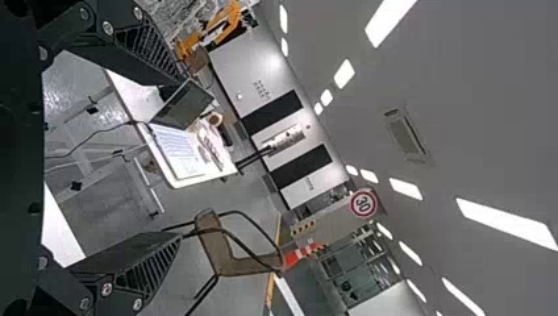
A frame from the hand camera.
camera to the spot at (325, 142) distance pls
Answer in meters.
9.44 meters
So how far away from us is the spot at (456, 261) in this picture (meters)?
4.78 meters
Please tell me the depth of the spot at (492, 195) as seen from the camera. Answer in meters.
2.93 meters
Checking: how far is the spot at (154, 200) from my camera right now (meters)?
2.16 meters
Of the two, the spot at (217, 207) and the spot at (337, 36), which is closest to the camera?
the spot at (217, 207)
